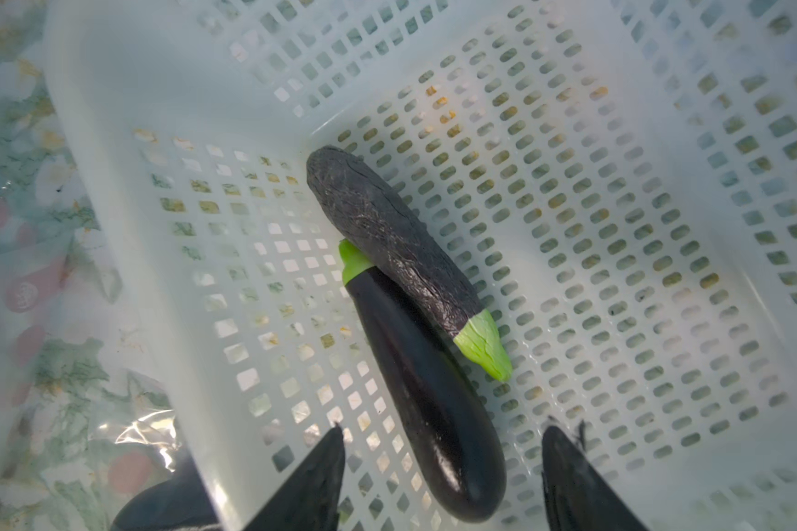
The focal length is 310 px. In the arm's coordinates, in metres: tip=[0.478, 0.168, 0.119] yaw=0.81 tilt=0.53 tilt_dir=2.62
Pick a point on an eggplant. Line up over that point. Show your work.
Eggplant: pixel (446, 423)
Spot straight below the gripper: (454, 378)
Error right in the picture ≈ -0.003 m
Error up in the picture ≈ -0.019 m
Picture right, in the arm's axes = (cos(yaw), sin(yaw)) = (cos(0.81), sin(0.81)) = (0.689, 0.724)
Picture up, in the arm's axes = (-sin(yaw), cos(yaw)) = (-0.724, 0.689)
Move = error right × picture right + error up × picture up = -0.003 × (0.689, 0.724) + (-0.019) × (-0.724, 0.689) = (0.012, -0.015) m
Target = tip + move = (0.478, 0.168) + (0.012, -0.015) = (0.490, 0.153) m
Length of the move = √(0.012² + (-0.015)²) = 0.019 m
Lined up before moving (within 0.02 m)? 0.019 < 0.02, so yes
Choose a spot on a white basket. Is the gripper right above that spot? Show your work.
White basket: pixel (621, 154)
Spot straight below the gripper: (454, 378)
Error right in the picture ≈ 0.095 m
Error up in the picture ≈ 0.119 m
Picture right, in the arm's axes = (cos(yaw), sin(yaw)) = (cos(0.81), sin(0.81)) = (0.689, 0.724)
Picture up, in the arm's axes = (-sin(yaw), cos(yaw)) = (-0.724, 0.689)
Move = error right × picture right + error up × picture up = 0.095 × (0.689, 0.724) + 0.119 × (-0.724, 0.689) = (-0.021, 0.151) m
Target = tip + move = (0.478, 0.168) + (-0.021, 0.151) = (0.457, 0.319) m
Length of the move = √((-0.021)² + 0.151²) = 0.152 m
Lined up (within 0.02 m)? 0.152 ≥ 0.02, so no
